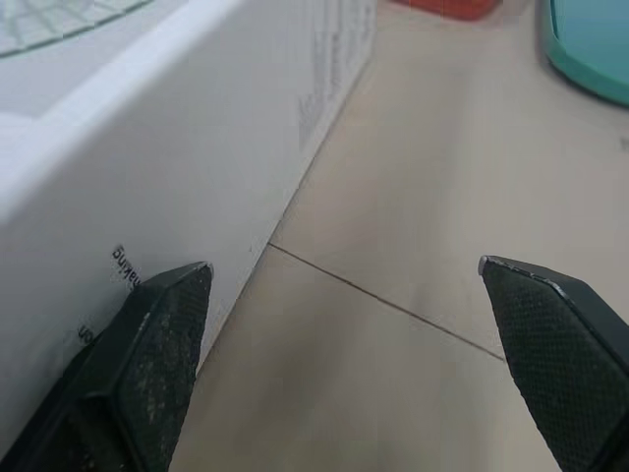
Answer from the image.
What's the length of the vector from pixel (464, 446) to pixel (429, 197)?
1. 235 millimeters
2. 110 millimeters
2
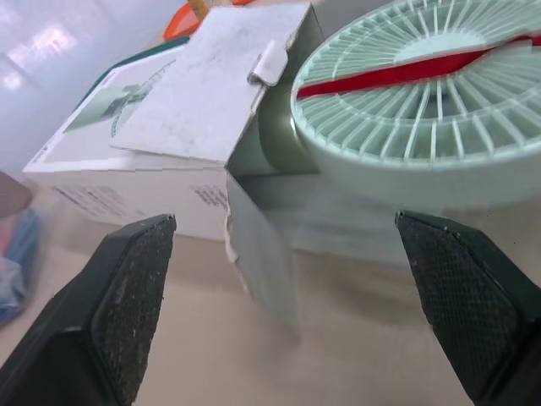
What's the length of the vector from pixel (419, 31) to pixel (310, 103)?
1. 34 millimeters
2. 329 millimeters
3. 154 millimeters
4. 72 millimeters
4
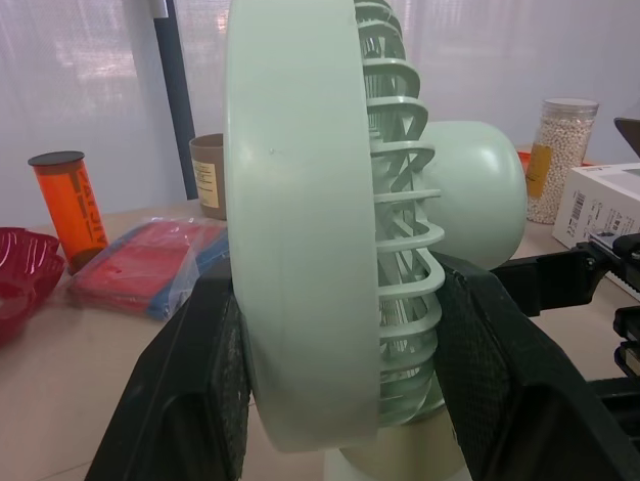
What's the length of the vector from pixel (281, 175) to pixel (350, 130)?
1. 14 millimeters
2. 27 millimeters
1
